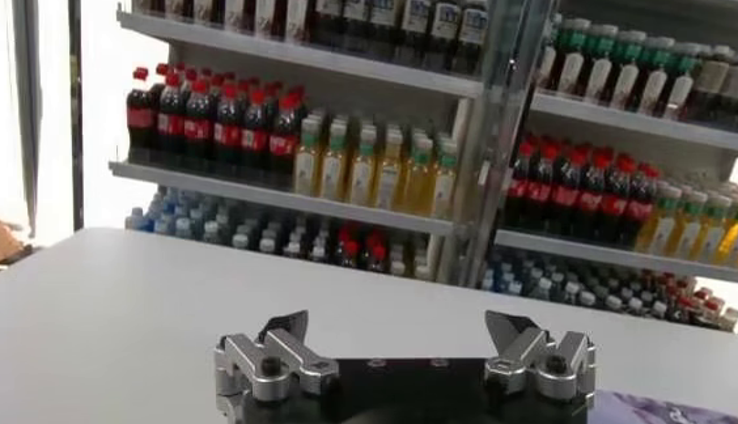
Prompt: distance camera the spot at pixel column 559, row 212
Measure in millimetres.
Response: 1160 mm

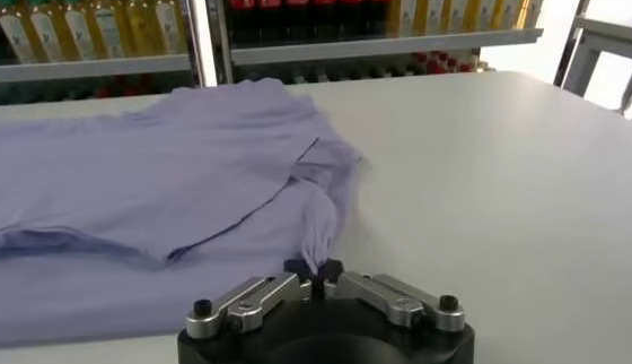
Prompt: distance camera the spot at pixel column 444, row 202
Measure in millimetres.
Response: 268 mm

